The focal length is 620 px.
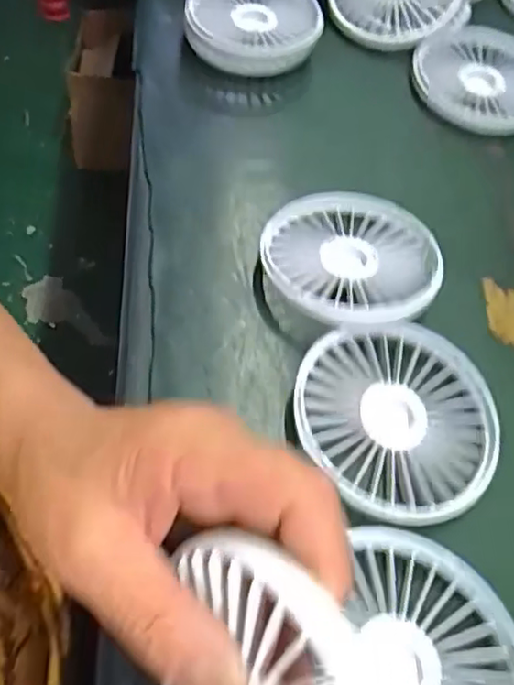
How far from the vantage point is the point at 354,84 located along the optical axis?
42.1 centimetres

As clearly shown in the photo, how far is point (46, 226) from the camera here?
1.146 metres

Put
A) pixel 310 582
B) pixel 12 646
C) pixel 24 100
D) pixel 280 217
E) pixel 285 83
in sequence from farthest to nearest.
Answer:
pixel 24 100 → pixel 285 83 → pixel 280 217 → pixel 12 646 → pixel 310 582

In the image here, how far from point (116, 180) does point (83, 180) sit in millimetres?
69

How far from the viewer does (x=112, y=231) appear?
1.146m

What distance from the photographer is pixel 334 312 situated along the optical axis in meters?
0.297

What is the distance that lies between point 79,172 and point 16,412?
1.066 metres

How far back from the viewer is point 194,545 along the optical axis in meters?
0.190

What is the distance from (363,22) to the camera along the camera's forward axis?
1.383 feet

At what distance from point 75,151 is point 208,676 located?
1.160 m

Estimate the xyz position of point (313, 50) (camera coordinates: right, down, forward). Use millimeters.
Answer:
(39, -200, 409)

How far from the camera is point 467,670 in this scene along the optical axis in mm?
246

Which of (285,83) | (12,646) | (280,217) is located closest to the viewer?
(12,646)

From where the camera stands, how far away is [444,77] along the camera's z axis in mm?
411

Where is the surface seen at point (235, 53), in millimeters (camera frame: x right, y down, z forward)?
(-13, -188, 383)

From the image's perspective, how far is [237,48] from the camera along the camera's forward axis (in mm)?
380

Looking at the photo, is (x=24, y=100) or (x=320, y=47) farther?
(x=24, y=100)

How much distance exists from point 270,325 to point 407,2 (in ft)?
0.866

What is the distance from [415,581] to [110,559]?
0.464 ft

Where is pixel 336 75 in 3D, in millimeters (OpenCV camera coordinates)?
(55, -187, 421)

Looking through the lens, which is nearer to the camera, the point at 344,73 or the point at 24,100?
the point at 344,73

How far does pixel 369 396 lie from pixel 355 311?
1.53 inches

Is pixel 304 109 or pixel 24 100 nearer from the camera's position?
pixel 304 109
